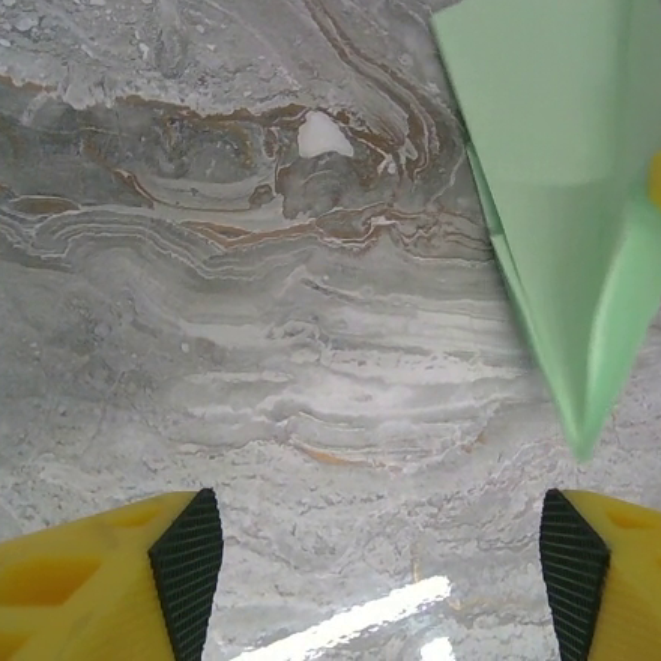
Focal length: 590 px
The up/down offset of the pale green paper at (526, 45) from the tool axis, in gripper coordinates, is 62 mm up.
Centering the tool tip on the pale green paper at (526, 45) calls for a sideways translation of 63 mm to the right.
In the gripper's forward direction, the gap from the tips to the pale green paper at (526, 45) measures 208 mm.
